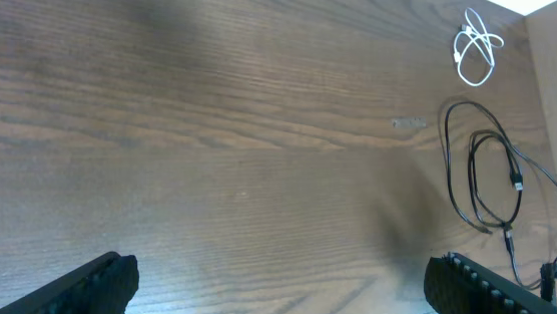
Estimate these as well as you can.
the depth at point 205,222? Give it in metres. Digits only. 0.350
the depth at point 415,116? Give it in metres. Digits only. 0.543
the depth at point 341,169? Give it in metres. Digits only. 0.448
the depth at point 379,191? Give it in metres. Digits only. 0.476
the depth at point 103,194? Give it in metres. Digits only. 0.308
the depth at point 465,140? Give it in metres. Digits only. 0.601
